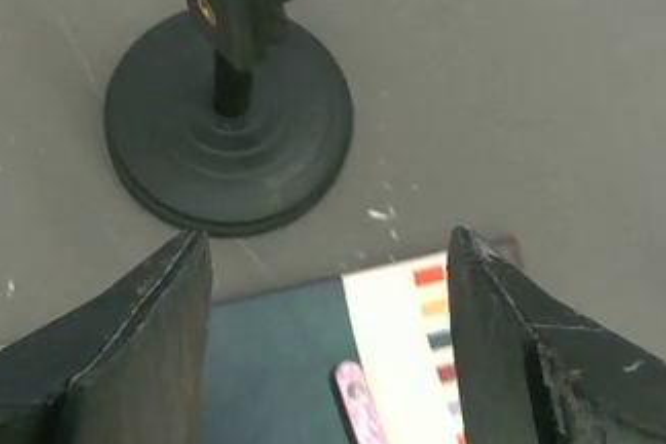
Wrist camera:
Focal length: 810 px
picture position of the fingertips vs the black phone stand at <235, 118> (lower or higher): lower
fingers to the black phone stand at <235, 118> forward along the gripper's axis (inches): 6.2
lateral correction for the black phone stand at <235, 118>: left
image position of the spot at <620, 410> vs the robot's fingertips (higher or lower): lower
